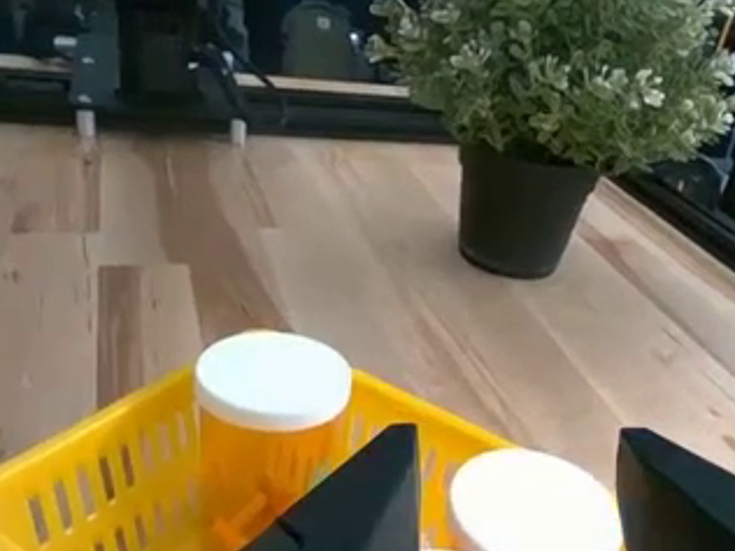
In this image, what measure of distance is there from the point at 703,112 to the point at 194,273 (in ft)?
0.907

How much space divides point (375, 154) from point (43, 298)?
31.9cm

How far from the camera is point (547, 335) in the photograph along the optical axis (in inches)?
15.71

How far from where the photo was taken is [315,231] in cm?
48.0

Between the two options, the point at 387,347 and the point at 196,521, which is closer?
the point at 196,521

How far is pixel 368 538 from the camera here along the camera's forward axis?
2.78 inches

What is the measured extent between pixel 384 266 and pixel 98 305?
0.157 metres

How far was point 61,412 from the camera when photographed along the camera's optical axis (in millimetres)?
304

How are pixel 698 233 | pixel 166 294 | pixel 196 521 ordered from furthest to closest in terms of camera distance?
1. pixel 698 233
2. pixel 166 294
3. pixel 196 521

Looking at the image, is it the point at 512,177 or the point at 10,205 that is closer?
the point at 512,177

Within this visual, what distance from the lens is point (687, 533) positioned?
7.5 centimetres

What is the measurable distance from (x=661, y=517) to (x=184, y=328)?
0.308 m

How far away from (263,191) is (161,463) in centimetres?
30.9

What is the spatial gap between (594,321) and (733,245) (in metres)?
0.168

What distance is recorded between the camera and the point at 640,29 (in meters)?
0.358

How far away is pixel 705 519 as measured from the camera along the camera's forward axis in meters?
0.071

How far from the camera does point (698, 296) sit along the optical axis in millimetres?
467

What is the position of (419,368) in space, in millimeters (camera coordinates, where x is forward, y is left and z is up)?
(358, -26, -44)

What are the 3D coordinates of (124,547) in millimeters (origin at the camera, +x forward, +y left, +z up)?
(231, 72, -82)

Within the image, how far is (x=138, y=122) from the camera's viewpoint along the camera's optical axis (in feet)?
1.947

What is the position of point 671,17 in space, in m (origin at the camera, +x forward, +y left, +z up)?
(0.351, -0.144, 0.123)

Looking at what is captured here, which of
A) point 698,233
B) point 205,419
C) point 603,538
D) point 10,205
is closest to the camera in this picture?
point 603,538

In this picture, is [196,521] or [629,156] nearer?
[196,521]
